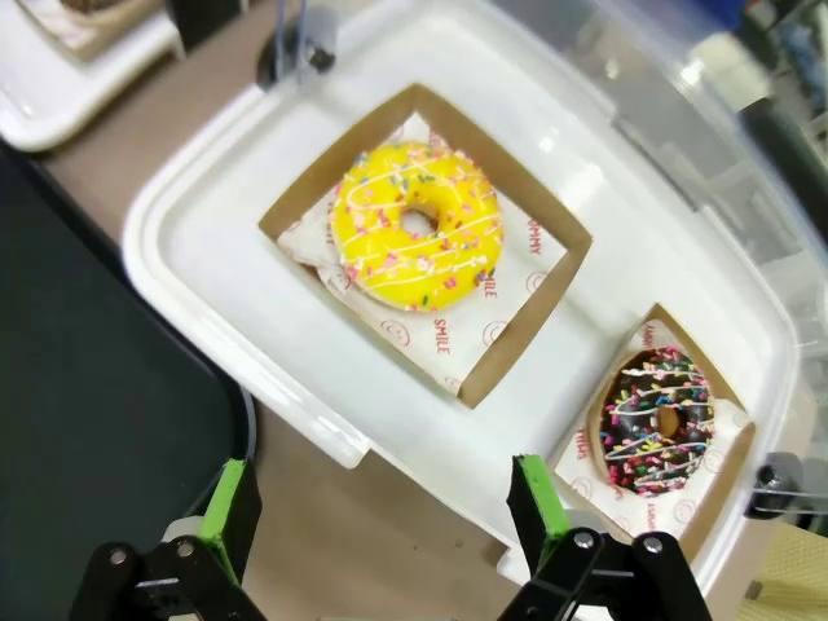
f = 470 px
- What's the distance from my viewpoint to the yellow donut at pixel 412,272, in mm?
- about 226 mm
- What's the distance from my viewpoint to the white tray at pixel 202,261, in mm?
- about 233 mm
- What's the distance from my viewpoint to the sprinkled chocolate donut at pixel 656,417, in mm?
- about 247 mm
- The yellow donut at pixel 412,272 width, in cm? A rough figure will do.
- about 9 cm
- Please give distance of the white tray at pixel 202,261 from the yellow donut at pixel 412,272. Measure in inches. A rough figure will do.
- about 4 in
